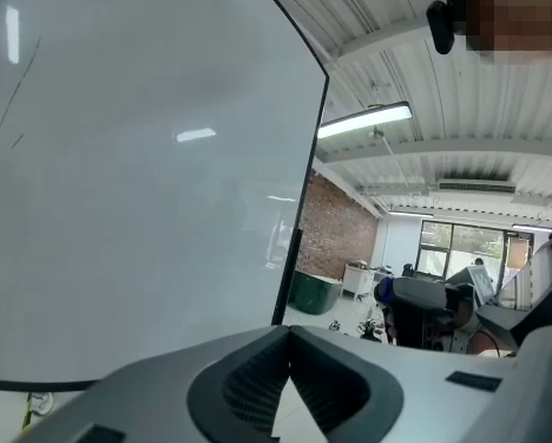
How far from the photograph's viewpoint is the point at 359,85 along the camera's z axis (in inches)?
66.49

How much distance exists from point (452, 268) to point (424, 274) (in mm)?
907

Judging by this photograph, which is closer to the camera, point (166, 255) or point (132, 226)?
point (132, 226)

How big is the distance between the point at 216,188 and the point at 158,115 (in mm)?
149

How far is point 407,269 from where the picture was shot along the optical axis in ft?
12.982

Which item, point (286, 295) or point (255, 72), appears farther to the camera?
point (286, 295)

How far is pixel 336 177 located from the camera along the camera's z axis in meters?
4.001

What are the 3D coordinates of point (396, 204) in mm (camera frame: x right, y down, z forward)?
(3726, -557, 4819)

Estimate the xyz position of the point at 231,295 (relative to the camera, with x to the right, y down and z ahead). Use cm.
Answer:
(-9.8, 16.1, 36.4)

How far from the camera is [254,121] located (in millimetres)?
351

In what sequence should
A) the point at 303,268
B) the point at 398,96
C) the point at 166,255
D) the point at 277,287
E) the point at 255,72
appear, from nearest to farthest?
the point at 166,255 → the point at 255,72 → the point at 277,287 → the point at 398,96 → the point at 303,268

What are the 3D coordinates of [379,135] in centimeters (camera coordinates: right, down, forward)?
(127.9, -110.9, 193.0)

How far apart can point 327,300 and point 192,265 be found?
309.1 centimetres

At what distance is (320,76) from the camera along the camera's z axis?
52.6 centimetres

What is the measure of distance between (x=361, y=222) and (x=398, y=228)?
1.319 meters

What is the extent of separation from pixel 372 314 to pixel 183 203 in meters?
4.108

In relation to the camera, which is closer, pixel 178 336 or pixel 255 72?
pixel 178 336

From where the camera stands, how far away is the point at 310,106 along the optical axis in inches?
19.84

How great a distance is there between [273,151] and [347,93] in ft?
7.370

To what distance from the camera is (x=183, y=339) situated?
0.912 ft

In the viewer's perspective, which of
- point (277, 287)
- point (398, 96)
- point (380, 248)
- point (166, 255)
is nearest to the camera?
point (166, 255)

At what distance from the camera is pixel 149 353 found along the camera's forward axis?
226mm

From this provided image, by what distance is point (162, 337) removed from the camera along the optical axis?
0.246 meters
